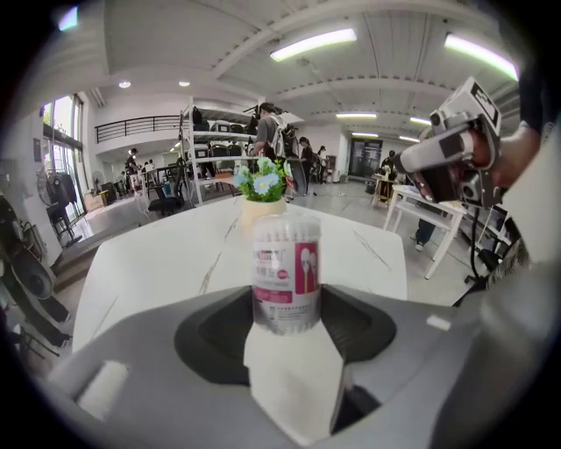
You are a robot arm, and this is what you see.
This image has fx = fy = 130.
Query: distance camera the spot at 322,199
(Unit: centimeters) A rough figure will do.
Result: The depth is 333 centimeters.
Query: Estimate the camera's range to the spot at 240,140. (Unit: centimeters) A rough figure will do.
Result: Around 254 centimeters.
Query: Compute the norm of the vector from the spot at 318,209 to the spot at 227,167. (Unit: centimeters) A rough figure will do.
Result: I get 230 centimeters.
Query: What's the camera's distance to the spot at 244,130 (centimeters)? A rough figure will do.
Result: 236 centimeters from the camera.
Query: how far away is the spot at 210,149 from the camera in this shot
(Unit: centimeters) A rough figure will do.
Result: About 195 centimeters from the camera.
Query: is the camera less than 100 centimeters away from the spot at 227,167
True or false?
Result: false
